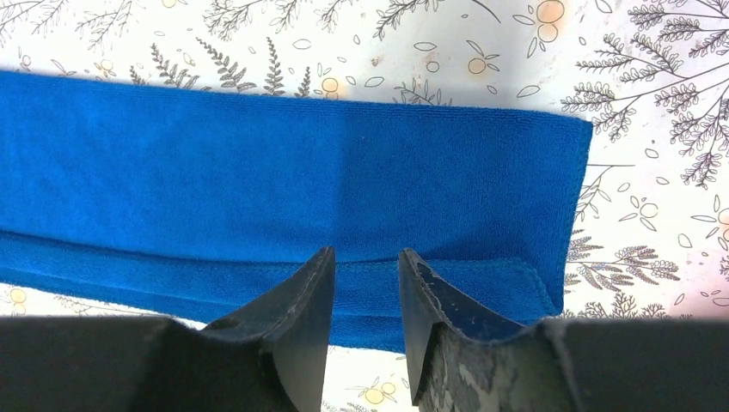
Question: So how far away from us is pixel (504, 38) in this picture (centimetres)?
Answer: Estimated at 18.8 centimetres.

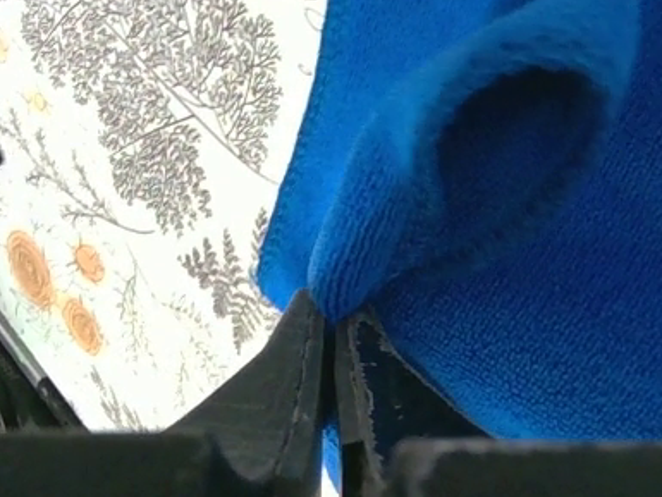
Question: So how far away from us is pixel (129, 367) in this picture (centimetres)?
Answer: Estimated at 31.7 centimetres.

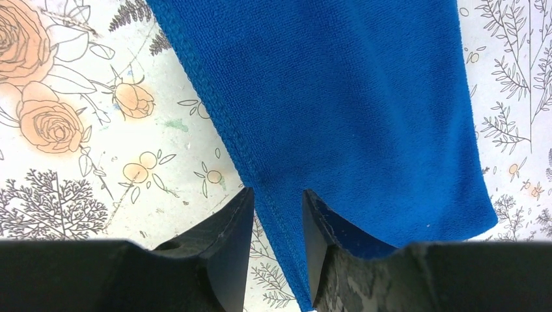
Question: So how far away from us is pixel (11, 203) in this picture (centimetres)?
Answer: Estimated at 14.2 centimetres.

